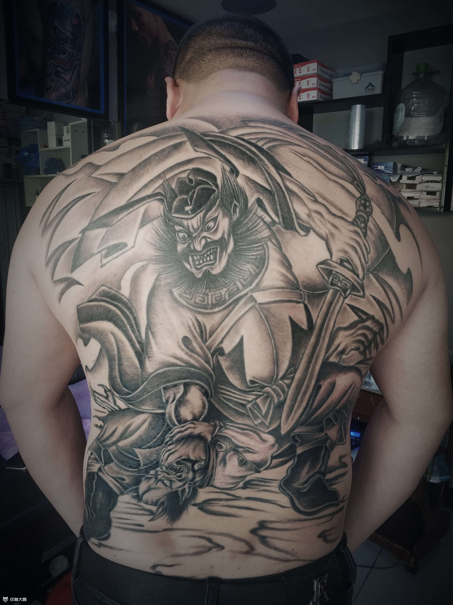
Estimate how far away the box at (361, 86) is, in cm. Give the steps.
Endpoints: (332, 87), (382, 81)
True size ≈ 22.8 cm
Size in pixels = √((382 − 332)² + (87 − 81)²) = 50 px
Focal length ≈ 470 px
Distance from the camera = focal length × true size ÷ size in pixels = 470 × 22.8 ÷ 50 = 214.3 cm
